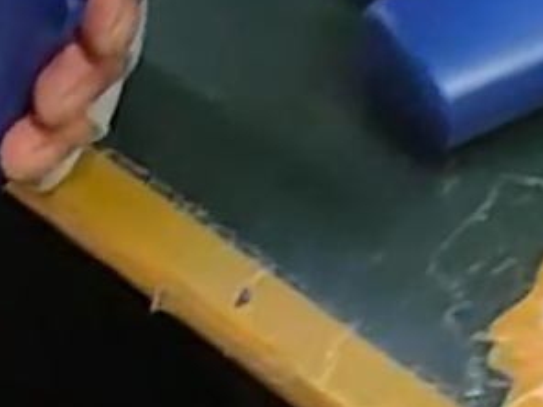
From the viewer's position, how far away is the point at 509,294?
28.0 centimetres

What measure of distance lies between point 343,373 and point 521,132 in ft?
0.27

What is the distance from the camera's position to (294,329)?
0.916 feet

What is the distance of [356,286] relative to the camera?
28.6cm

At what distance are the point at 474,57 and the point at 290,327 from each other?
8.3 centimetres

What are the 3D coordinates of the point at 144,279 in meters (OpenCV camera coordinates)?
(-0.032, 0.019, 0.291)

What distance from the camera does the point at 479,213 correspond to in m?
0.29

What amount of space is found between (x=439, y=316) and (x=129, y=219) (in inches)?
3.26

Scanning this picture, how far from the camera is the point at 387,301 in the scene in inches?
11.12

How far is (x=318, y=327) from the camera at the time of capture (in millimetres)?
280

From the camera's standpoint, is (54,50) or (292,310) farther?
(292,310)

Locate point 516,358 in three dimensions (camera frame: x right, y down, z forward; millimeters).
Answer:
(58, 37, 270)

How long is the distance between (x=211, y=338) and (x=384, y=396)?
1.83 inches

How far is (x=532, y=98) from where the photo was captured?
0.988ft

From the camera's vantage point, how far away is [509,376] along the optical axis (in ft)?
0.88

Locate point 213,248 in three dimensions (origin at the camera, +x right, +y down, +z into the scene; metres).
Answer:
(-0.015, 0.012, 0.293)

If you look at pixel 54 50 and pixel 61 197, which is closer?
pixel 54 50

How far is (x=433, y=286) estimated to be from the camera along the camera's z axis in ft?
0.93

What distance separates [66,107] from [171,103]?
5.6cm

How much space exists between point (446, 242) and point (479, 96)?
0.04 m
